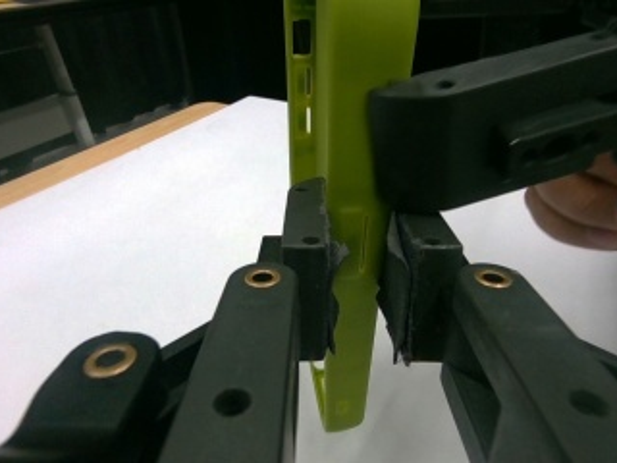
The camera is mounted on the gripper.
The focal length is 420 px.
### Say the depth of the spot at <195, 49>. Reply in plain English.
Approximately 134.3 centimeters.

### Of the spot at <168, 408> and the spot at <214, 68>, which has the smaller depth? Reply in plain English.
Closer: the spot at <168, 408>

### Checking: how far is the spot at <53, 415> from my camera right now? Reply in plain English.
That's 5.2 centimeters.

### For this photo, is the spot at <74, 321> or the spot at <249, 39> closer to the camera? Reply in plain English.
It looks like the spot at <74, 321> is nearer.

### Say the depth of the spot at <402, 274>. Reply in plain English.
8.6 centimeters, roughly.

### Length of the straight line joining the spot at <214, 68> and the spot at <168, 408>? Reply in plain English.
I'd say 143.4 centimeters.

